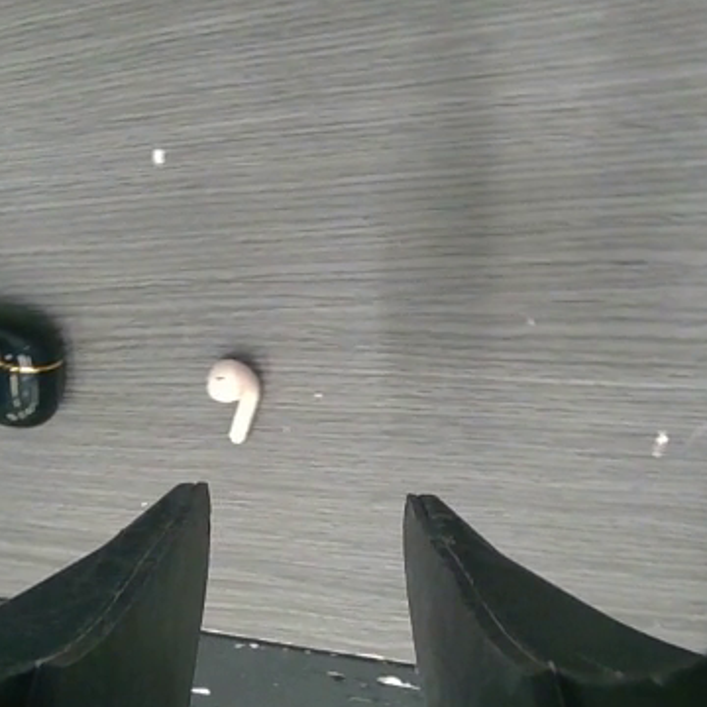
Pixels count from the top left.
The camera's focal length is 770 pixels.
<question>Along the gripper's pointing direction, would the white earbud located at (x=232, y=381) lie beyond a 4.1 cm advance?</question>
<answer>yes</answer>
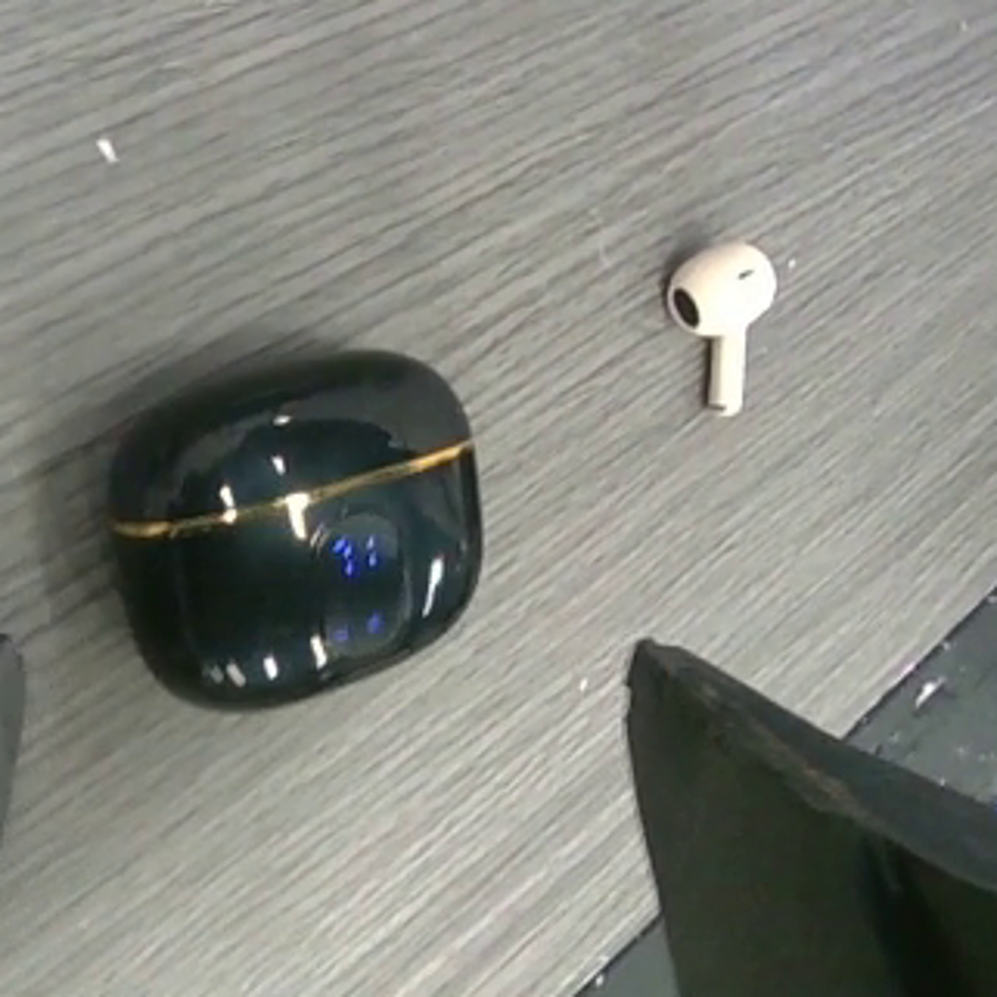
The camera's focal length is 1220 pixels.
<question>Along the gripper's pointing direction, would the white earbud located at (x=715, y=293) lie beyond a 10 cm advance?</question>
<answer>no</answer>
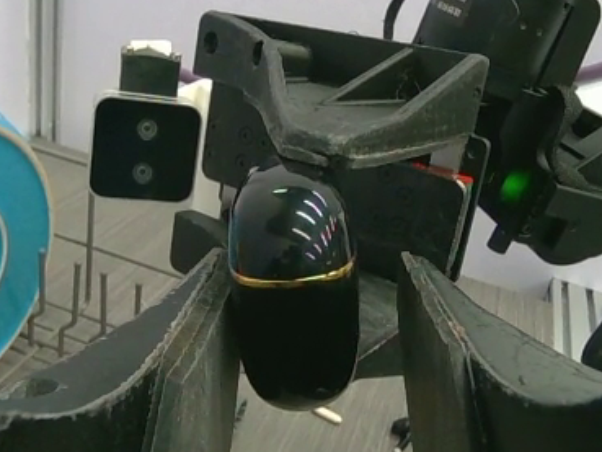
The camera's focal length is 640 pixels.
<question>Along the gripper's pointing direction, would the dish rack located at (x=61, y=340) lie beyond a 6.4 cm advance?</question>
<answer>yes</answer>
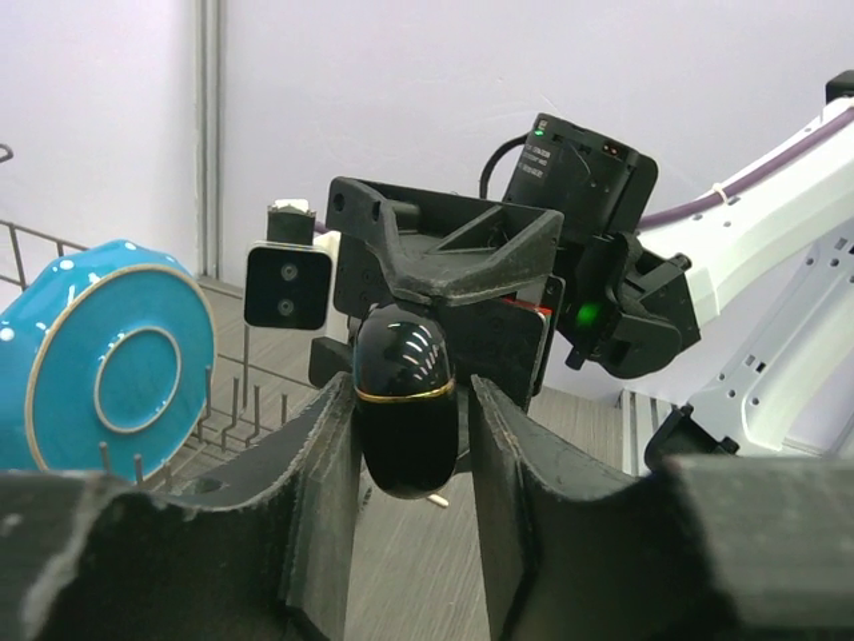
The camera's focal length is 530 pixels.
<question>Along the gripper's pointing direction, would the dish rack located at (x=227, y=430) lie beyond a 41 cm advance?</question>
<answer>no</answer>
